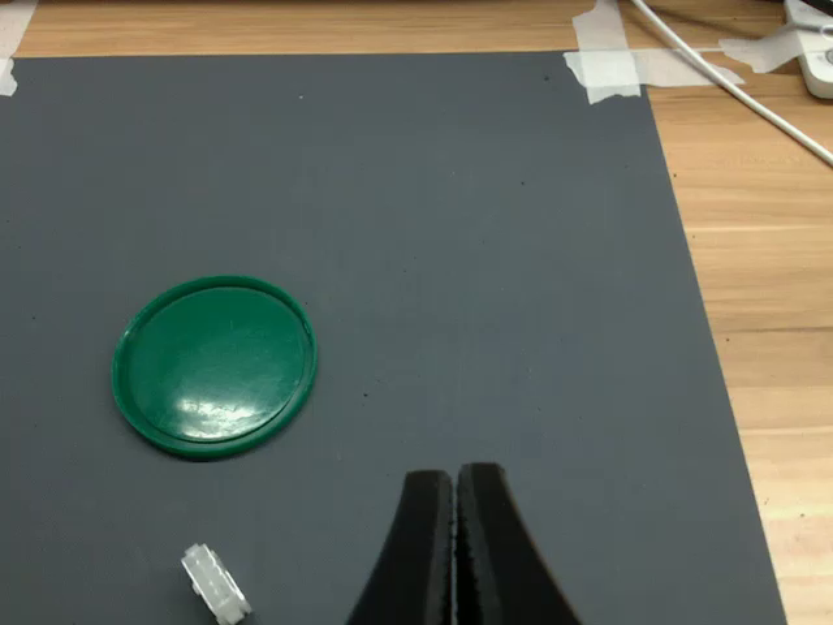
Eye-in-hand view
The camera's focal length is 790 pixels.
[request] I'm trying to tell which is farther from the camera, the white terminal near (x=215, y=582) or the green lid near (x=215, y=365).
(A) the green lid
(B) the white terminal
[reply] A
[request] Edge to edge, how wide is the green lid near (x=215, y=365)?
(A) 18.1 centimetres
(B) 8.6 centimetres
(C) 4.1 centimetres
[reply] B
